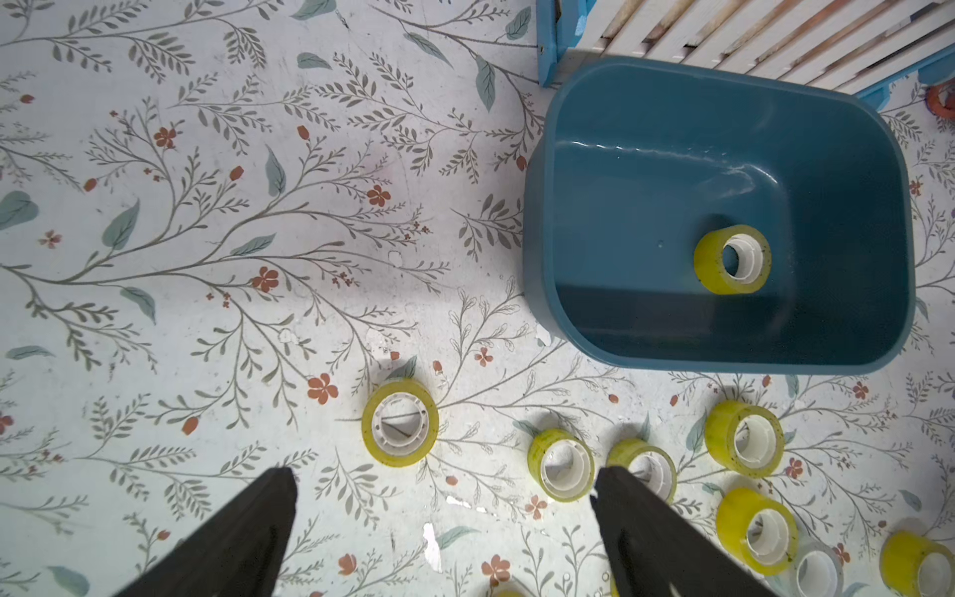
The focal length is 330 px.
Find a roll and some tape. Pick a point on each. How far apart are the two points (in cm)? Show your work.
Roll: at (744, 432), depth ≈ 25.5 cm
Tape: at (741, 237), depth ≈ 25.2 cm
Gap across the image ≈ 13.9 cm
Depth gap = 25.5 − 25.2 = 0.3 cm
Straight-line distance = √(gap across the image² + depth gap²) = √(13.9² + 0.3²) = 13.9 cm
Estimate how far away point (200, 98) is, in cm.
22.0
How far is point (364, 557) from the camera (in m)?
0.215
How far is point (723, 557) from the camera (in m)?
0.061
